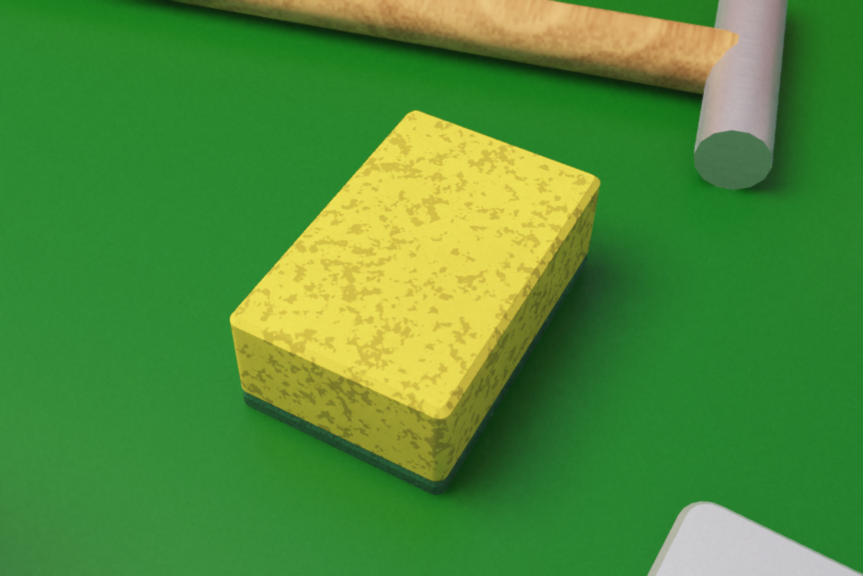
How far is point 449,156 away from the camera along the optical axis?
35.4 centimetres

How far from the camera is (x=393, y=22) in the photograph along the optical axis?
44.3cm

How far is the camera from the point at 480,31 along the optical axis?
1.431ft

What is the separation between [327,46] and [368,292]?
17.4 centimetres

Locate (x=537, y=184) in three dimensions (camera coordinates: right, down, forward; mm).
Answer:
(32, -32, 346)

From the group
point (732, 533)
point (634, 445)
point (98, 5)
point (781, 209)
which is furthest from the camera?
point (98, 5)

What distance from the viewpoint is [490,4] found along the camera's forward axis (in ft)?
1.428

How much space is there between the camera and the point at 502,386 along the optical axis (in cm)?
33.4

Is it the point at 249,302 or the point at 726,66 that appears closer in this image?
the point at 249,302

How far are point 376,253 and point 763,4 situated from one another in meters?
0.207

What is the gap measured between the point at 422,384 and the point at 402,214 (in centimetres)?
6.3

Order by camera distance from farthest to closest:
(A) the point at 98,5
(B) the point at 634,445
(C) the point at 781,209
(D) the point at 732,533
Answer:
(A) the point at 98,5 → (C) the point at 781,209 → (B) the point at 634,445 → (D) the point at 732,533

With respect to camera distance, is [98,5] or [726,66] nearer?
[726,66]

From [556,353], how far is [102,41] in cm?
23.3

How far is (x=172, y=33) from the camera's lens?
46.0 cm

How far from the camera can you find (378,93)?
43.8cm

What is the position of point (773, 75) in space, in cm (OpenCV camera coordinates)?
(12.5, -7.8, 41.3)

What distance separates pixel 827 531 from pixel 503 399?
98mm

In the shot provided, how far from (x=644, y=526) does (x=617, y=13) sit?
0.208 metres

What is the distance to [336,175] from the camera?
1.331 ft

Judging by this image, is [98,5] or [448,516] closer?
[448,516]

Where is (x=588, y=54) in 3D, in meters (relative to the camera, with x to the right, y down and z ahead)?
(0.060, -0.089, 0.431)

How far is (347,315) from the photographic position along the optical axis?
0.310 m
